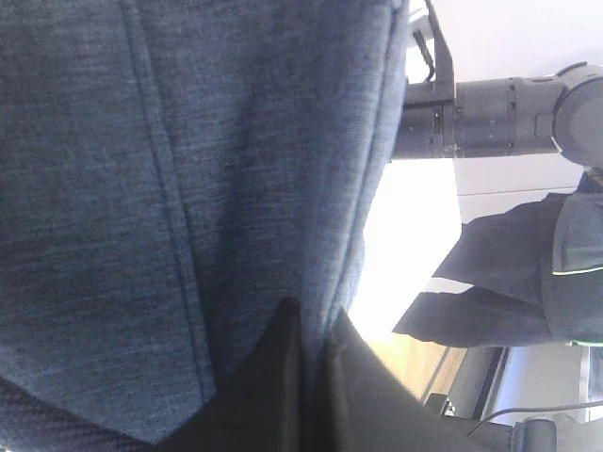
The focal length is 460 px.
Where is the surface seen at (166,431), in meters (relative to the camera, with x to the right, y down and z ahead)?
(-0.035, 0.057, 0.121)

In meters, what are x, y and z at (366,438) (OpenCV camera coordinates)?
(0.009, 0.031, 0.063)

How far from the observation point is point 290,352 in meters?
0.089

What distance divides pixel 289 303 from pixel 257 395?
3.8 cm

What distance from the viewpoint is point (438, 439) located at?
2.48 inches

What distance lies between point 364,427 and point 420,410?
0.036 feet

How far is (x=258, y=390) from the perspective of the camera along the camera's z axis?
0.077 metres

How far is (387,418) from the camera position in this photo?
0.225 feet

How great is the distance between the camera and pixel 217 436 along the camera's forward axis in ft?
0.208

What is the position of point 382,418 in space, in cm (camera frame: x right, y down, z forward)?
(1.2, 3.1, 6.9)

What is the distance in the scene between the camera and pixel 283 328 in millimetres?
98

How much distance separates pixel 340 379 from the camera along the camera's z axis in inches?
3.17

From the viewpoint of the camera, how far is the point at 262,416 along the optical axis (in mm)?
69

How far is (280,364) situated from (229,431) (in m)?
0.021

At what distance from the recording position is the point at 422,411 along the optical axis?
0.234 ft
